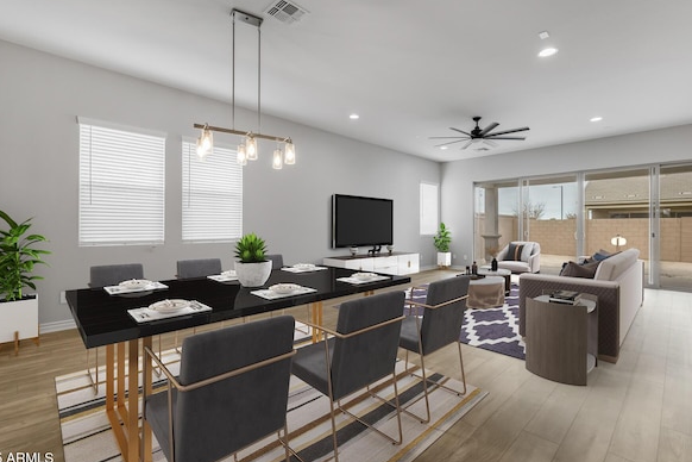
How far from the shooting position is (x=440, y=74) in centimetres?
394

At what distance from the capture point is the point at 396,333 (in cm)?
191

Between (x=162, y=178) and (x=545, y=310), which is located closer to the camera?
(x=545, y=310)

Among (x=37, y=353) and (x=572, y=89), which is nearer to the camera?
(x=37, y=353)

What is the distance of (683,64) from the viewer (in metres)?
3.63

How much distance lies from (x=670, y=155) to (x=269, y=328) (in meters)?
7.67

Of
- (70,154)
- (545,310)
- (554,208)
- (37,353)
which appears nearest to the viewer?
(545,310)

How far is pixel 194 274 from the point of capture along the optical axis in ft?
10.5

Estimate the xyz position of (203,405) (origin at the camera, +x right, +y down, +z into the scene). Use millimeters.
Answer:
(-496, 608, 1228)

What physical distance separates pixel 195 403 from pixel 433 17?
313 centimetres

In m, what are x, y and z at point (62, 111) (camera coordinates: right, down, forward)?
(-3.04, -1.28, 3.74)

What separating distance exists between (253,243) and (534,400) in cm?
219

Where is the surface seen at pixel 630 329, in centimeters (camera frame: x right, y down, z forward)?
(321, 111, 390)

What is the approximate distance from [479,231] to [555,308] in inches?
245

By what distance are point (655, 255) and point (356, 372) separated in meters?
7.14

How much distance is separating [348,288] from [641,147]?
6851mm

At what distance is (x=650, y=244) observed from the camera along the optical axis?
6.28m

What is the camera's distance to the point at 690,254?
5978 millimetres

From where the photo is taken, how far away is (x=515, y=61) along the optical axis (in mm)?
3606

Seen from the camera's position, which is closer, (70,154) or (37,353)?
(37,353)

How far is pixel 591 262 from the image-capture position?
3.78 meters

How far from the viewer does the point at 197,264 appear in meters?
3.24

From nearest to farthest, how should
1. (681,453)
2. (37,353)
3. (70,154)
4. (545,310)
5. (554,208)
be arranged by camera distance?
(681,453) → (545,310) → (37,353) → (70,154) → (554,208)
